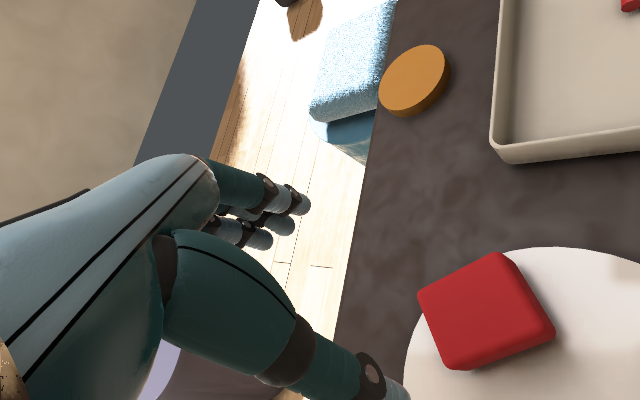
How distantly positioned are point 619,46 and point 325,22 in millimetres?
2196

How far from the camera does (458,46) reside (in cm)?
33.2

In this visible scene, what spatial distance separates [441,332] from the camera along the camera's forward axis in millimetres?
213

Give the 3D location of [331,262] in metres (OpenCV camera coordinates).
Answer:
(0.047, 0.257, 1.478)

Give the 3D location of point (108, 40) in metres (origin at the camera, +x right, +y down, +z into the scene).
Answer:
(-2.271, -1.713, 3.864)

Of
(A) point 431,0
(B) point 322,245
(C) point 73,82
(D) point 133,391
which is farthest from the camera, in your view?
(C) point 73,82

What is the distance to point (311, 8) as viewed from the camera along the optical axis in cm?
238.3

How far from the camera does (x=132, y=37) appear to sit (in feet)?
13.258

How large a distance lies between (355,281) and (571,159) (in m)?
0.185

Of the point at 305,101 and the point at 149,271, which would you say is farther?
the point at 305,101

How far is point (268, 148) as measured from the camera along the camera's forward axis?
7.001ft

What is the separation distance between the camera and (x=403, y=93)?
34.1 cm

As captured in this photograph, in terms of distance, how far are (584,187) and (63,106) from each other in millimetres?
4371

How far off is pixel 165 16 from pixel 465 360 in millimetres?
5099

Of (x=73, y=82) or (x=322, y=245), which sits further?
(x=73, y=82)

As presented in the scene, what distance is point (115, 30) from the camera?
391.9 centimetres

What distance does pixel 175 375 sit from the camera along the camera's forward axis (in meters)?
1.091

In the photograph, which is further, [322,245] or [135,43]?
[135,43]

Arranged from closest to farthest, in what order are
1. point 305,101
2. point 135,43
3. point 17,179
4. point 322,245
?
point 322,245, point 305,101, point 17,179, point 135,43

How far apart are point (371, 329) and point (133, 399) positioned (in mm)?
249

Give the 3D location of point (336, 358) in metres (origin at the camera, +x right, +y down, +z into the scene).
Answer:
(0.005, 0.043, 0.098)

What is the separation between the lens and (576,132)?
23.5 centimetres

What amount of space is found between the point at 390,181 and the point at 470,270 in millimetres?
133
